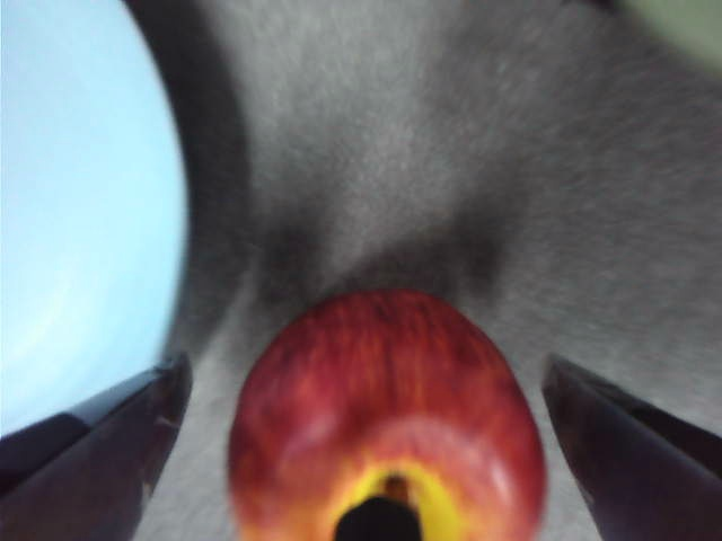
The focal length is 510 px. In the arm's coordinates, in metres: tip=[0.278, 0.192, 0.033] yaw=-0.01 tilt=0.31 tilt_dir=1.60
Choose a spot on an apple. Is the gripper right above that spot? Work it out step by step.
Apple: pixel (389, 417)
Spot straight below the gripper: (369, 367)
Error right in the image ~ 0.004 m
Error up in the image ~ 0.002 m
Image right, in the arm's axes = (cos(yaw), sin(yaw)) = (cos(-0.01), sin(-0.01)) = (1.000, -0.010)
Image up, in the arm's axes = (-sin(yaw), cos(yaw)) = (0.010, 1.000)
Move = error right * image right + error up * image up = 0.004 * (1.000, -0.010) + 0.002 * (0.010, 1.000) = (0.004, 0.002) m
Goal = tip + move = (0.278, 0.192) + (0.004, 0.002) = (0.282, 0.194) m
Distance to move = sqrt(0.004**2 + 0.002**2) = 0.004 m
Lined up (within 0.02 m)? 0.004 < 0.02, so yes
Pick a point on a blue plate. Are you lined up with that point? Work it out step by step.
Blue plate: pixel (80, 202)
Spot straight below the gripper: (369, 367)
Error right in the image ~ -0.083 m
Error up in the image ~ 0.043 m
Image right, in the arm's axes = (cos(yaw), sin(yaw)) = (cos(-0.01), sin(-0.01)) = (1.000, -0.010)
Image up, in the arm's axes = (-sin(yaw), cos(yaw)) = (0.010, 1.000)
Move = error right * image right + error up * image up = -0.083 * (1.000, -0.010) + 0.043 * (0.010, 1.000) = (-0.083, 0.044) m
Goal = tip + move = (0.278, 0.192) + (-0.083, 0.044) = (0.195, 0.236) m
Distance to move = sqrt((-0.083)**2 + 0.044**2) = 0.094 m
Lined up (within 0.02 m)? 0.094 >= 0.02, so no
